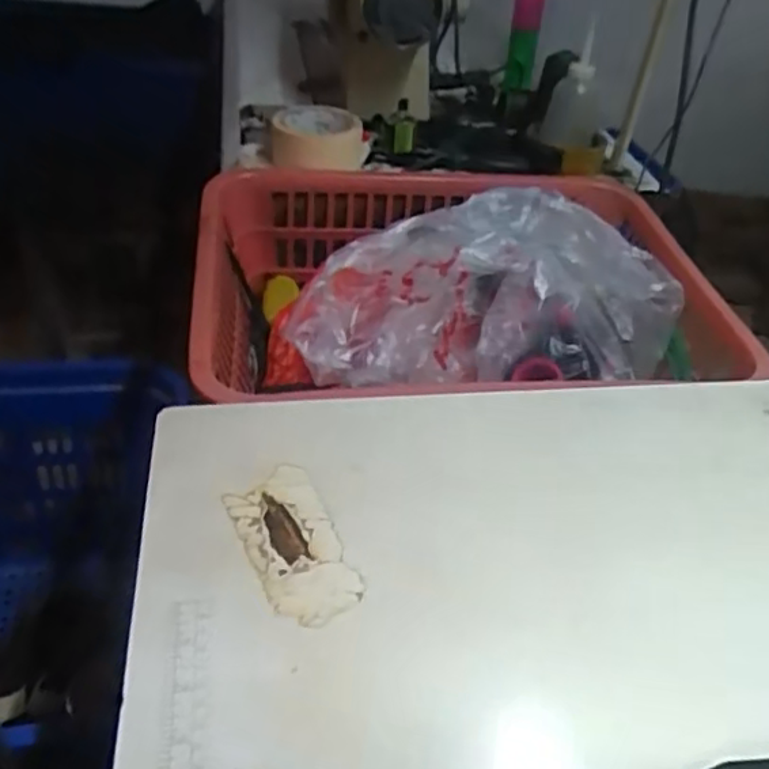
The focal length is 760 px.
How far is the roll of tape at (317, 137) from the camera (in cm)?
88.0
